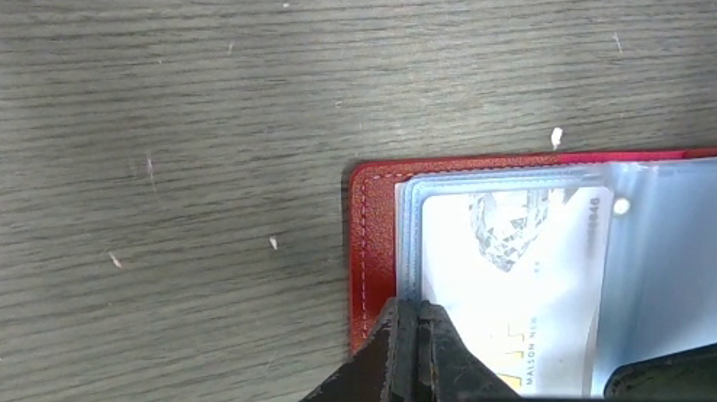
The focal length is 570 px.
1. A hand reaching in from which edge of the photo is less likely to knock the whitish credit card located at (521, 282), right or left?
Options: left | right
left
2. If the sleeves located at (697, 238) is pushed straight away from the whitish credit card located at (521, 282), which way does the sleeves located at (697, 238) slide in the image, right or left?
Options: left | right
right
